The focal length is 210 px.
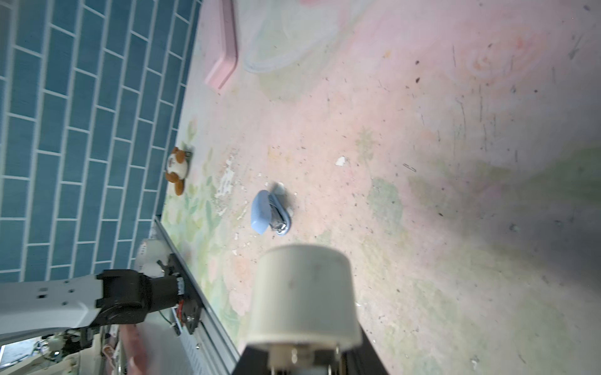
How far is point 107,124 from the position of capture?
541 millimetres

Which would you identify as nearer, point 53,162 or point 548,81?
point 548,81

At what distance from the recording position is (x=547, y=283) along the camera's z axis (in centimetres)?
12.8

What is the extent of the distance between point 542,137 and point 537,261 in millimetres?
74

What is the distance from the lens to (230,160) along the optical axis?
39.4 centimetres

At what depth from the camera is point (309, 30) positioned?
28.3 cm

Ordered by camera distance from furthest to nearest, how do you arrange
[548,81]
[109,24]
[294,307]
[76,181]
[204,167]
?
[76,181] → [109,24] → [204,167] → [548,81] → [294,307]

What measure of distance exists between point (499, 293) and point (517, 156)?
87 millimetres

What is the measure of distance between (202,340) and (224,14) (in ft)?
1.932

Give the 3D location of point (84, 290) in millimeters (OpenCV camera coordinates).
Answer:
(-353, 141, 338)

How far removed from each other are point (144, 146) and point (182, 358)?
0.525m

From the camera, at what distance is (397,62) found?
20.1 cm

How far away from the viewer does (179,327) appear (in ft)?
1.591

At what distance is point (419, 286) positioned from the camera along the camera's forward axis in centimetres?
17.3

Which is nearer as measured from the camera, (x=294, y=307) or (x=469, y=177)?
(x=294, y=307)

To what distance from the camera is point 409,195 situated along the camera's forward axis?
0.184m

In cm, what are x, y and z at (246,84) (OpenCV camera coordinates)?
(-10.5, -18.7, 37.8)
